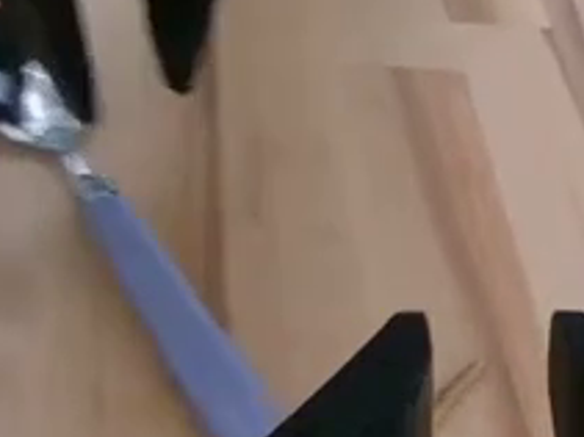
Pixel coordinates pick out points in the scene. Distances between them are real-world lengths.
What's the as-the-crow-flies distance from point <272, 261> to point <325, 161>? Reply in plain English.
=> Roughly 0.045 metres in a straight line.
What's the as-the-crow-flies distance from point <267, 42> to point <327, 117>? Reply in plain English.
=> Roughly 0.041 metres in a straight line.
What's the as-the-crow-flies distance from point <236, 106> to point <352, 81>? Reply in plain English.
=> Roughly 0.045 metres in a straight line.
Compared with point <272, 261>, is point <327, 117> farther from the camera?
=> Yes
